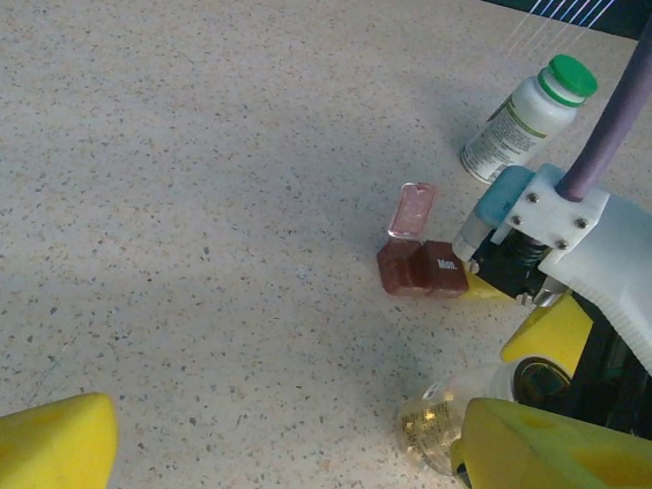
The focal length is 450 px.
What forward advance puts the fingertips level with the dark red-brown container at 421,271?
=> 8.0 inches
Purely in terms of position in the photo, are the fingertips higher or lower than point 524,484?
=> higher
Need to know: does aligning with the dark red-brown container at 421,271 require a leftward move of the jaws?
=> no
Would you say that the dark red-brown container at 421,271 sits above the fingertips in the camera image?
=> yes
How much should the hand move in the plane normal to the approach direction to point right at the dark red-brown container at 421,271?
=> right by 3.5 inches, down by 3.0 inches
